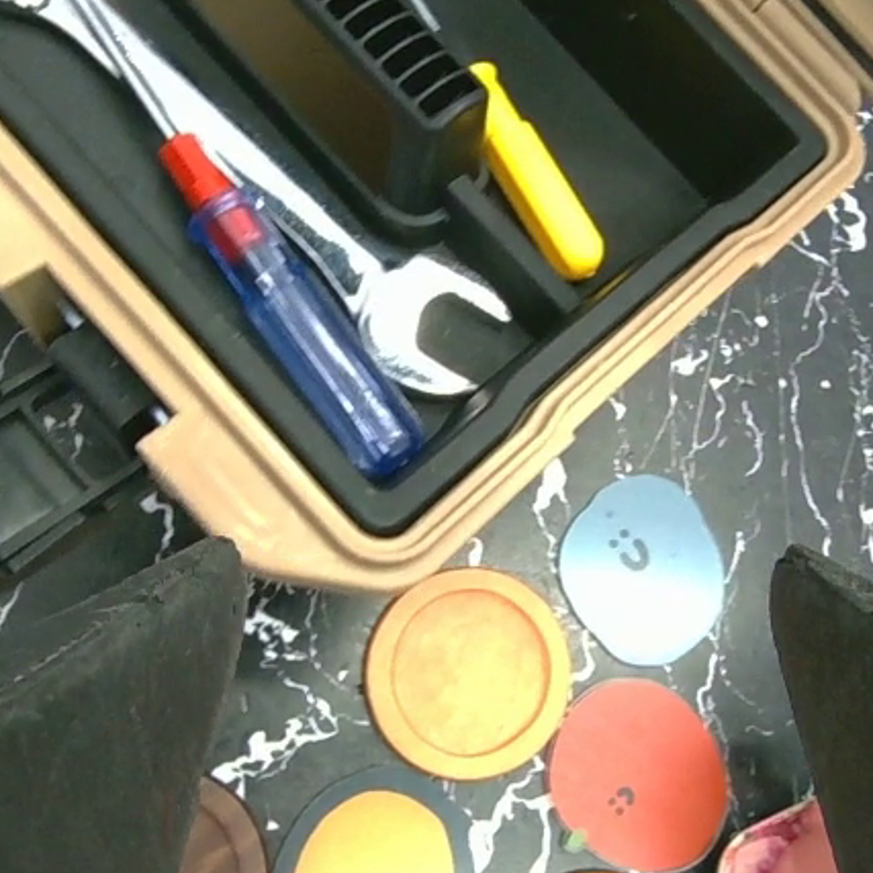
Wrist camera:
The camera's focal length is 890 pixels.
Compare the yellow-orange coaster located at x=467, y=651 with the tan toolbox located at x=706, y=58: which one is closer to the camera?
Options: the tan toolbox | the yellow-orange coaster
the tan toolbox
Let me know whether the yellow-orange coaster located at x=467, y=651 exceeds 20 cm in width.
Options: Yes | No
No
